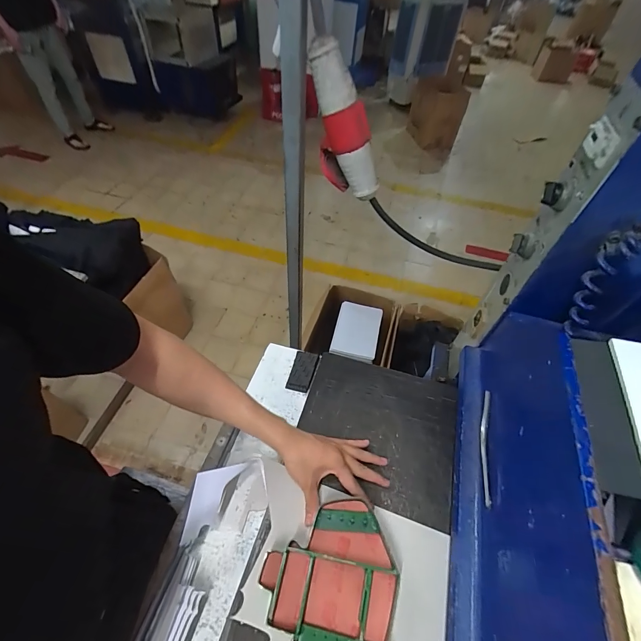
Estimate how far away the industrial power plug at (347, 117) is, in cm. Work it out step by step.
Edge pixels: (325, 34), (362, 199)
True size: about 27.0 cm
Size in pixels = sqrt((362 - 325)^2 + (199 - 34)^2) = 169 px
Focal length: about 340 px
Depth = focal length * true size / size in pixels = 340 * 27.0 / 169 = 54.3 cm
